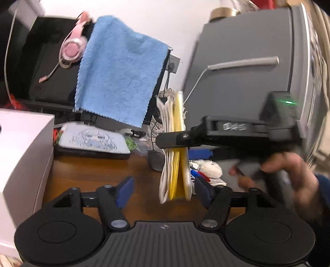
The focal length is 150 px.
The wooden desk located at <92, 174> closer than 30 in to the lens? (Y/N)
Y
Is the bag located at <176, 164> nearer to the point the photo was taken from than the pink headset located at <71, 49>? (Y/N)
Y
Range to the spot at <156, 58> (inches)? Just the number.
21.9
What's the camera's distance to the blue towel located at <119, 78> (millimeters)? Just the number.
511
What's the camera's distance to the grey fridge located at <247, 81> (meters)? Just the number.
0.409
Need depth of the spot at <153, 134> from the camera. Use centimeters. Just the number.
68.3
